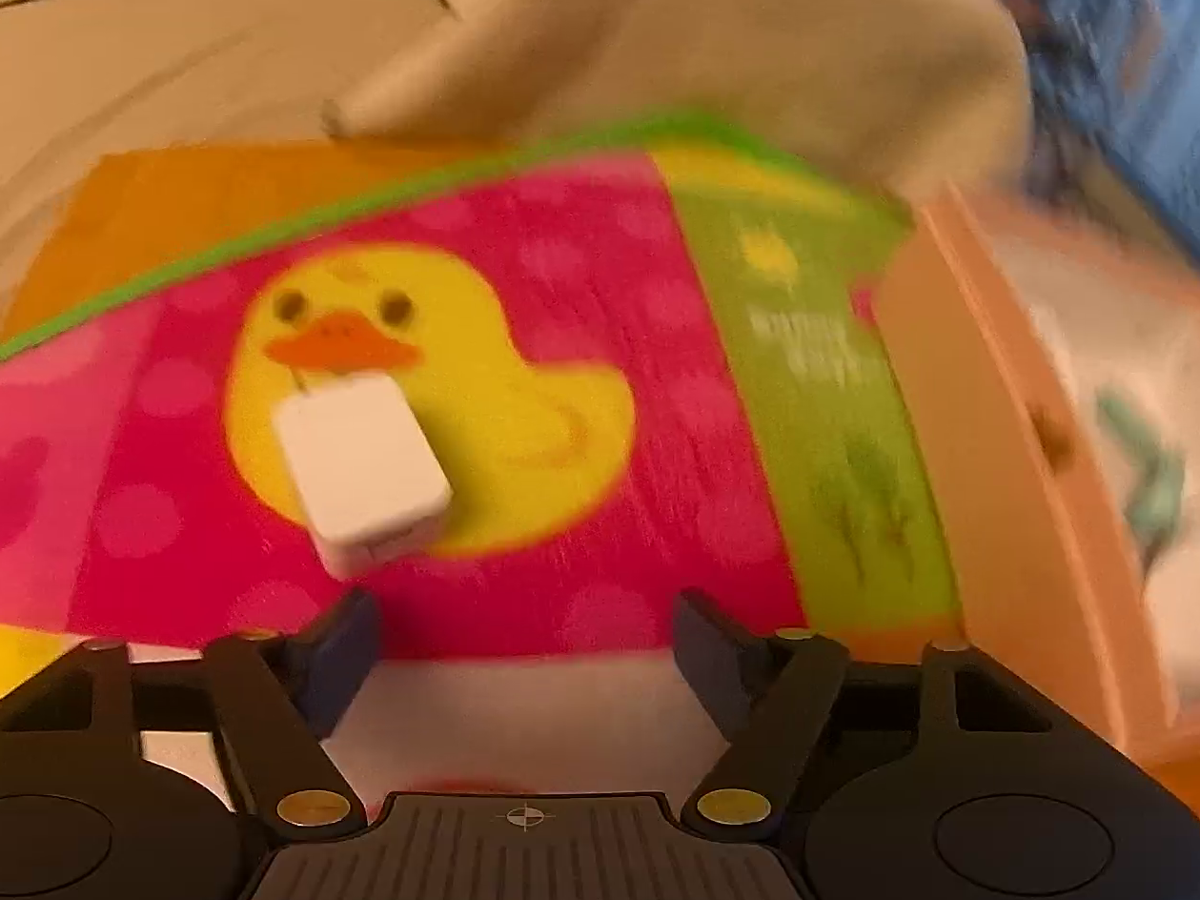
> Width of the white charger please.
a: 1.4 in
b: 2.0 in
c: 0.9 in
a
